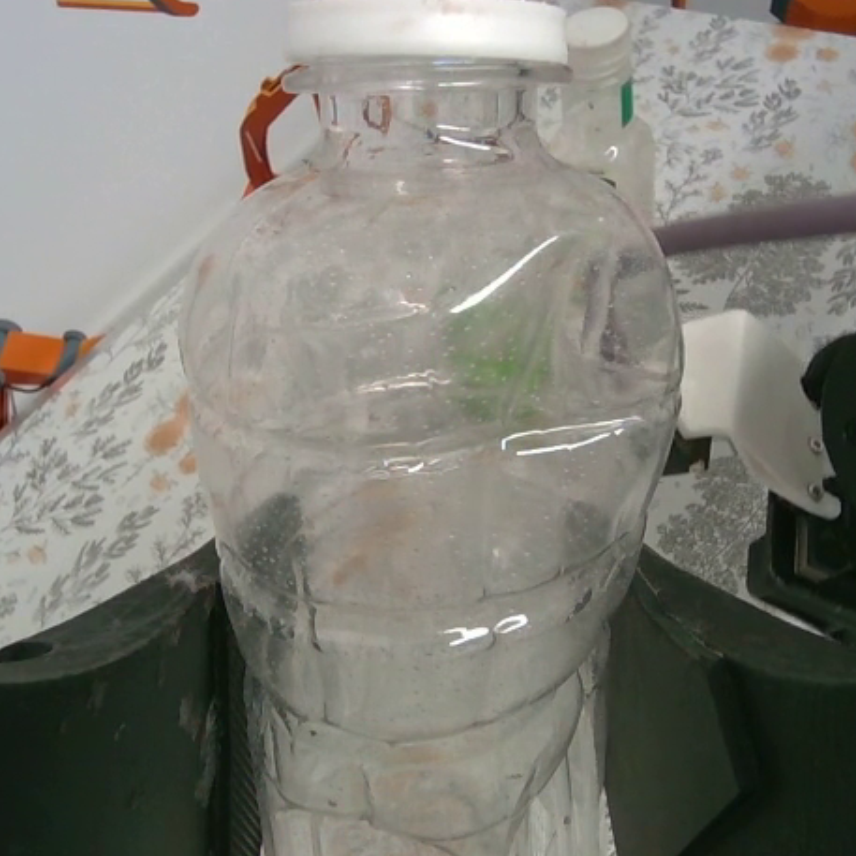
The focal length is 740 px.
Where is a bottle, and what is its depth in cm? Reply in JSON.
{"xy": [431, 323], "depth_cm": 6.9}
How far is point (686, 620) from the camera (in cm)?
8.4
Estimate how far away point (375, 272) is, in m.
0.071
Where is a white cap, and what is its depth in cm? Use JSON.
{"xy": [349, 27], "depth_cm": 6.9}
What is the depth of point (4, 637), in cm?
49.3
